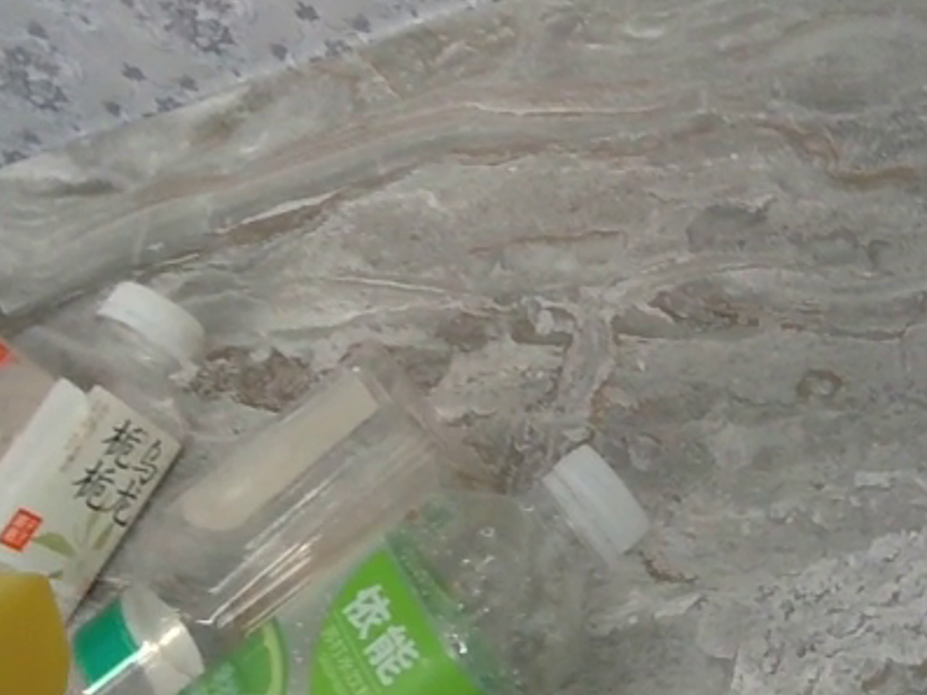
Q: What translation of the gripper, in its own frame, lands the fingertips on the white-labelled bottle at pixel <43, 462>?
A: 16.0 centimetres left; 12.6 centimetres down; 18.8 centimetres forward
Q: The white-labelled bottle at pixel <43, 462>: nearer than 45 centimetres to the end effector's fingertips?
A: yes
